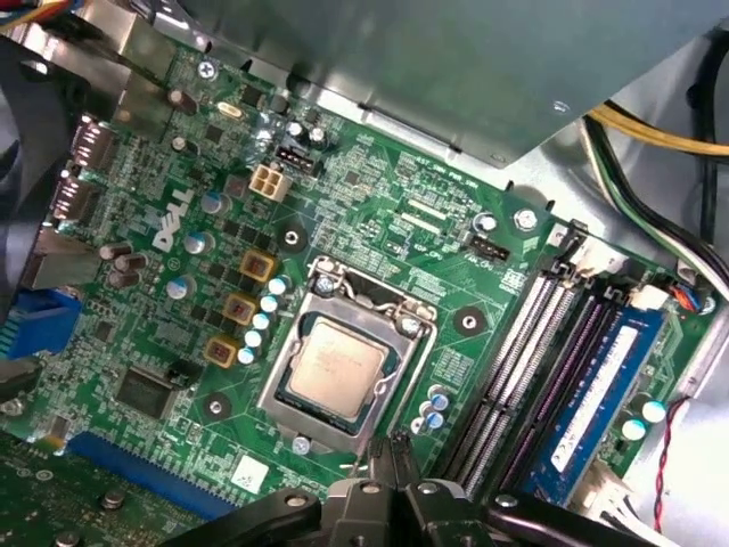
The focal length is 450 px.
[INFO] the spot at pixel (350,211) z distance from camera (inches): 6.8
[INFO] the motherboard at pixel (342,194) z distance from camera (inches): 6.8
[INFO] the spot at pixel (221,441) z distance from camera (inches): 7.2
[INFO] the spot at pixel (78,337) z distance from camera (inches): 7.2
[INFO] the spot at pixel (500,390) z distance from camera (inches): 6.6
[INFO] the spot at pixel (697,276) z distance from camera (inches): 6.4
